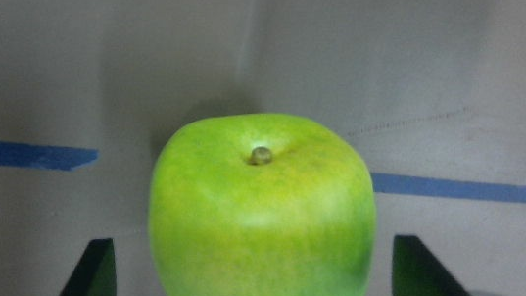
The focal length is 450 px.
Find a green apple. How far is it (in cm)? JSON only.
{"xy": [263, 207], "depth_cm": 14.0}
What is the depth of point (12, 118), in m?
0.172
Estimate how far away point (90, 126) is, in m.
0.180
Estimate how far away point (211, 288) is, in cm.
14.1
